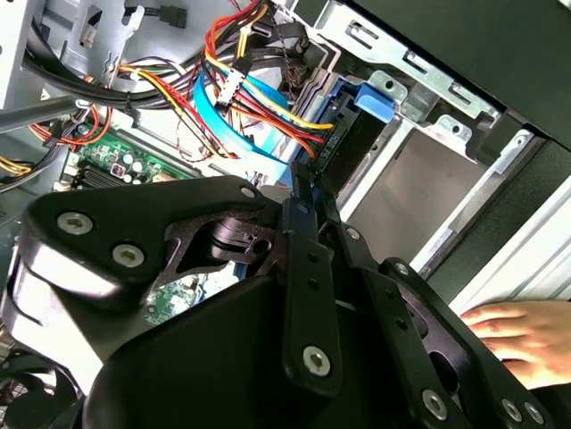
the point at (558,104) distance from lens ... 5.2 inches.
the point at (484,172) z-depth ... 6.0 inches.
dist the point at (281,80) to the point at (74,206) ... 8.8 inches.
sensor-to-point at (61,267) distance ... 2.5 inches.
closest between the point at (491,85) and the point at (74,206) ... The point at (74,206).
